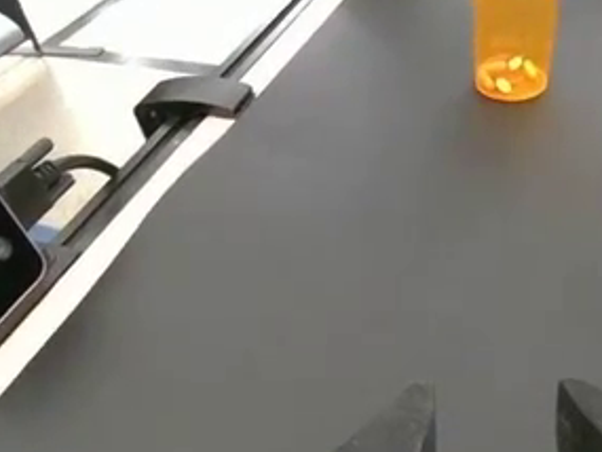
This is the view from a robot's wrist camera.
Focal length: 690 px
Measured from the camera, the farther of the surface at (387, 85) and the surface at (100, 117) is the surface at (100, 117).
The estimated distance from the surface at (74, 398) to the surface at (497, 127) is 21.9 cm.
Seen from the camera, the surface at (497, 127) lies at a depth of 33.0 cm.
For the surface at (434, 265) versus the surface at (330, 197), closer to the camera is the surface at (434, 265).
